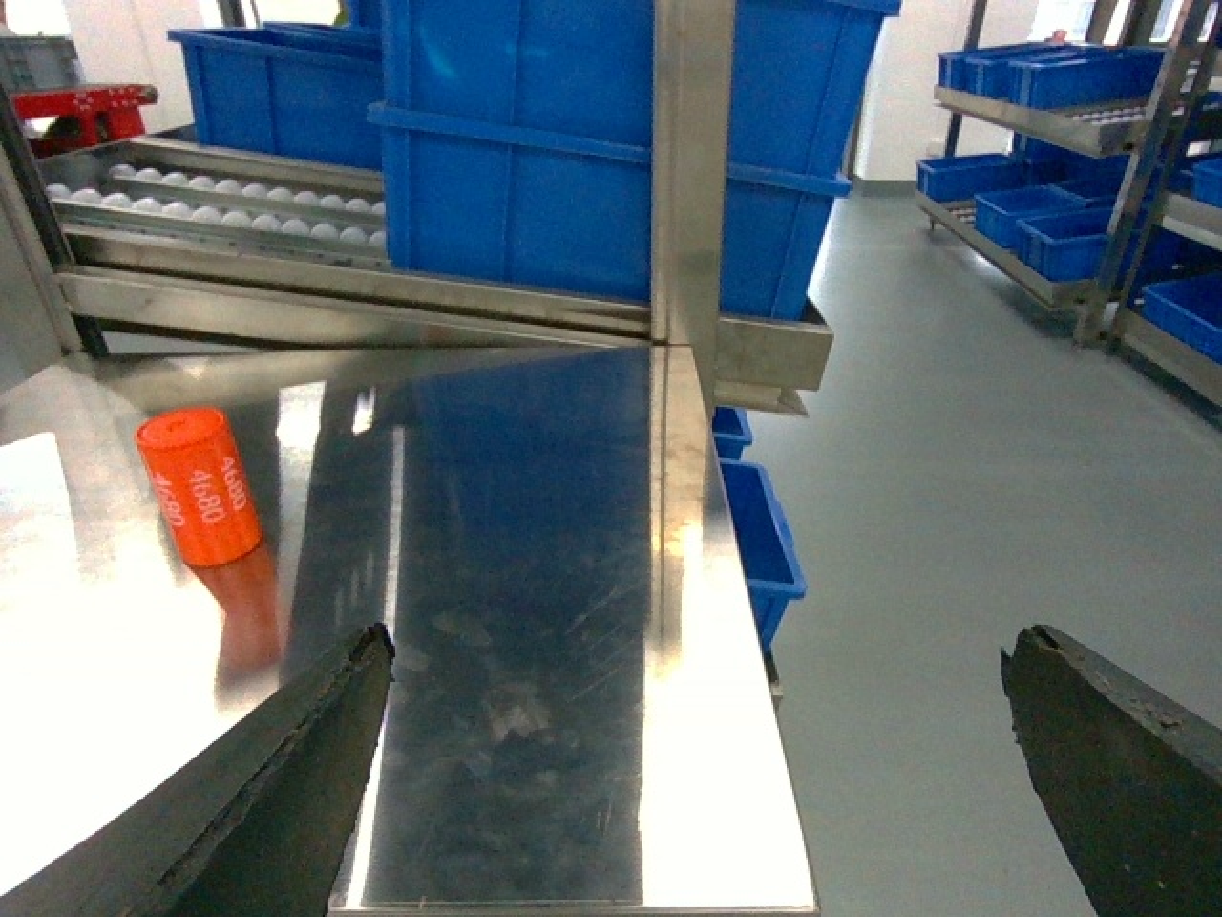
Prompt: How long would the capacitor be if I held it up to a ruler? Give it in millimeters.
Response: Best guess, 94 millimeters.

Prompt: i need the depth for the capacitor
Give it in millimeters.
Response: I'd estimate 424 millimeters.

